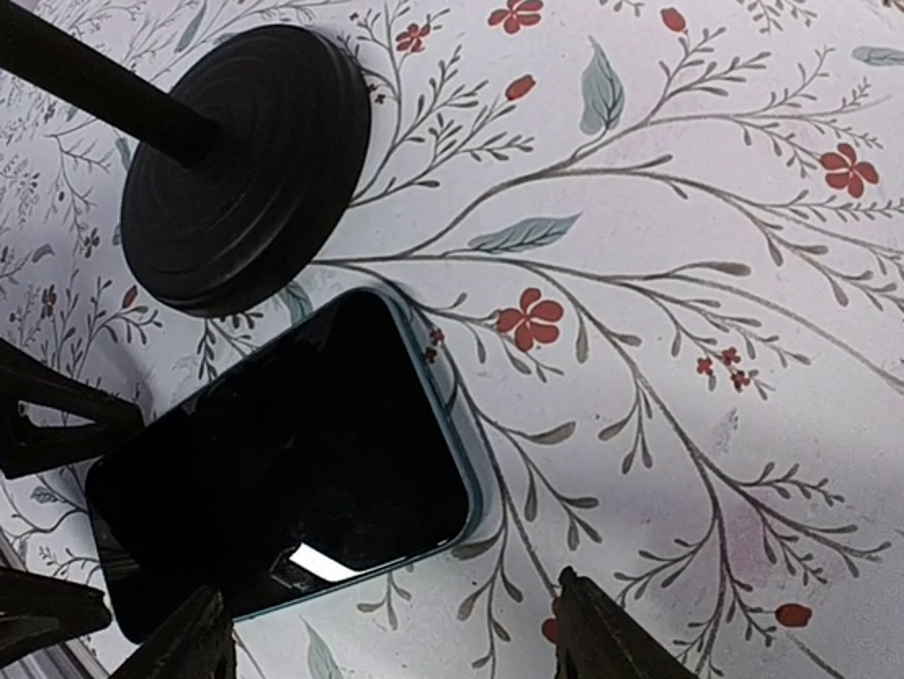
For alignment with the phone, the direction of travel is left.
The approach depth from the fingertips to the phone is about 2.0 inches.
